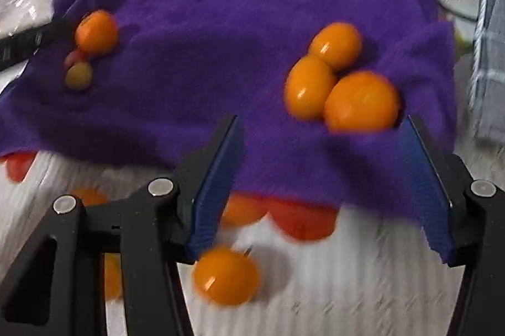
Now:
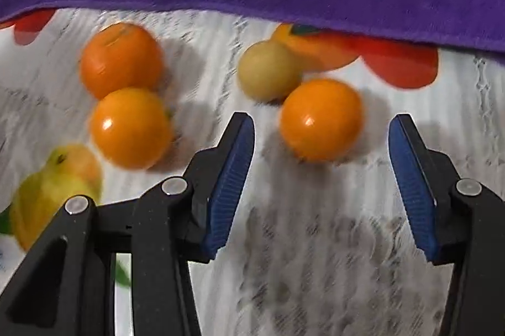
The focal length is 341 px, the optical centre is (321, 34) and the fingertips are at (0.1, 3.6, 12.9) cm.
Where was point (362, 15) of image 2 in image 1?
[267, 179]
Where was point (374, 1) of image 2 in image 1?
[276, 166]
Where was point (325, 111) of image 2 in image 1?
[220, 278]
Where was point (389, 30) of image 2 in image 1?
[290, 192]
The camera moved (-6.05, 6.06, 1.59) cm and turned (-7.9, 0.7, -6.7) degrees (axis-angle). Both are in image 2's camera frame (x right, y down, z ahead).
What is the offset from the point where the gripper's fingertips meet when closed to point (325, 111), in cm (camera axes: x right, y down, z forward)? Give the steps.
Match in image 1: (220, 278)
Lens distortion: too large to triangulate
Depth ≈ 11.6 cm
Right of the camera = (x − centre x) × depth / focal length = (325 − 321) × 11.6 / 341 = 0.1 cm
Down from the camera = (y − centre y) × depth / focal length = (111 − 34) × 11.6 / 341 = 2.6 cm
From the fingertips = (right, down, depth) − fingertips = (0.1, 2.6, 11.6) − (0.1, 3.6, 12.9) = (0.0, -1.0, -1.3) cm
Would the fingertips close on that exact spot? maybe
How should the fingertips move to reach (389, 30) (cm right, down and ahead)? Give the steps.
Match in image 1: (290, 192)
Lens distortion: large, but it has little effect on this depth
With the camera's turn undone = (290, 192) rotated by (7.9, -0.7, 6.7) degrees = (273, 134)
Shift in x = 273 − 389 = -116 px
Pixels from centre = 273 − 321 = -48 px
Depth = (focal length × move right − pixels from centre × move ahead) / shift = (341 × (-6.05) − (-48) × 1.59) / (-116) = (-2063.05 − (-76.32)) / (-116) = -1986.73 / (-116) = 17.1 cm
Right of the camera = (x − centre x) × depth / focal length = (389 − 321) × 17.1 / 341 = 3.4 cm
Down from the camera = (y − centre y) × depth / focal length = (30 − 34) × 17.1 / 341 = -0.2 cm
From the fingertips = (right, down, depth) − fingertips = (3.4, -0.2, 17.1) − (0.1, 3.6, 12.9) = (3.3, -3.8, 4.2) cm
Would the fingertips close on that exact spot? no
